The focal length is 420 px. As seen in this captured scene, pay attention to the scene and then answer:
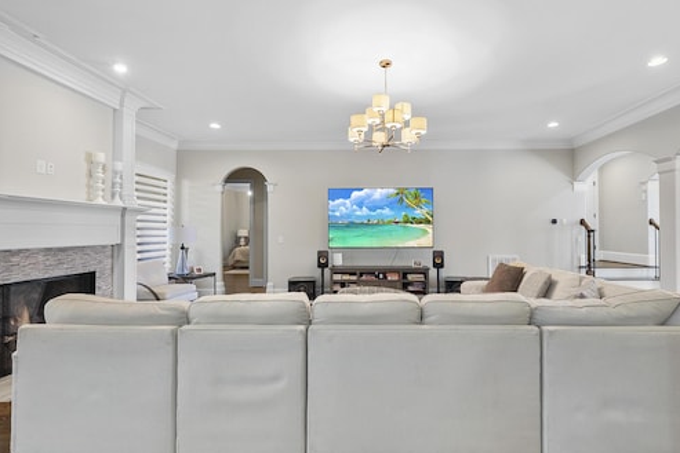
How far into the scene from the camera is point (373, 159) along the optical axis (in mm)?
7052

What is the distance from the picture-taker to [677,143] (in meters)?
4.36

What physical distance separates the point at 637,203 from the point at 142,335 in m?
9.60

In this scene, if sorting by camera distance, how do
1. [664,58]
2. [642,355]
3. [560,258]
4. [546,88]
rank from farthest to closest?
[560,258]
[546,88]
[664,58]
[642,355]

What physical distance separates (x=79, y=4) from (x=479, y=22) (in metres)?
2.82

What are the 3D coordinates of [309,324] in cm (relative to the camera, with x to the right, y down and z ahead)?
(-14, 48, 205)

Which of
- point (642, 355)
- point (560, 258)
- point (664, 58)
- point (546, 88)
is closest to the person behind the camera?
point (642, 355)

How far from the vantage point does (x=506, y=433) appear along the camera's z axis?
186 cm

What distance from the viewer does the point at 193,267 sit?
7215 mm

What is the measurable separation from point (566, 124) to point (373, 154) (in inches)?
118

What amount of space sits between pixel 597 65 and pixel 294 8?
2.84 meters

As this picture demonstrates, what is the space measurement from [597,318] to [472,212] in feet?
17.1

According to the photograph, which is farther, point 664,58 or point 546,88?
point 546,88

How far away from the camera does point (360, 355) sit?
1.93 meters

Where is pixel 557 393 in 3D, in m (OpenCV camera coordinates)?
(1.00, 0.77, 1.84)

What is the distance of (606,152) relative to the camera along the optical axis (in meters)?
5.80

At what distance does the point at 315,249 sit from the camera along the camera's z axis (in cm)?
714

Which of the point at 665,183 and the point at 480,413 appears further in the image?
the point at 665,183

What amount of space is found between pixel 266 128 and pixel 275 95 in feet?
5.18

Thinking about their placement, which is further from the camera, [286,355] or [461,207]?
[461,207]

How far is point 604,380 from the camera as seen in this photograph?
1.82 m

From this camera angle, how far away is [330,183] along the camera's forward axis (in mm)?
7126

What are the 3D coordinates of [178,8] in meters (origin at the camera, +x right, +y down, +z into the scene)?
(-1.12, -1.53, 3.02)
